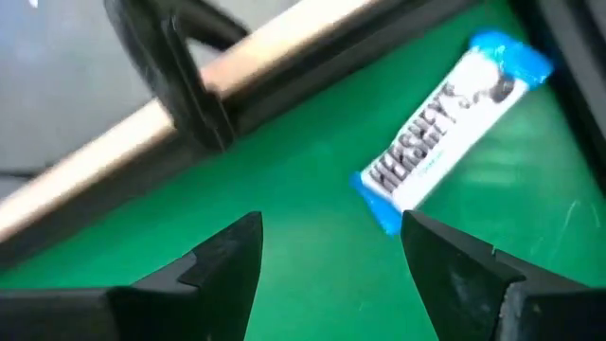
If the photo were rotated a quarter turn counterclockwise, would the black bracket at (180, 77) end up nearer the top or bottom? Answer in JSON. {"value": "bottom"}
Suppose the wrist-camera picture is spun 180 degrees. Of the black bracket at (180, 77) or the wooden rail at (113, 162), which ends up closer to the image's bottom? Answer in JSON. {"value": "the black bracket"}
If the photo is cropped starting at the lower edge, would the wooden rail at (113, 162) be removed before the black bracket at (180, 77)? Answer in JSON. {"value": "yes"}
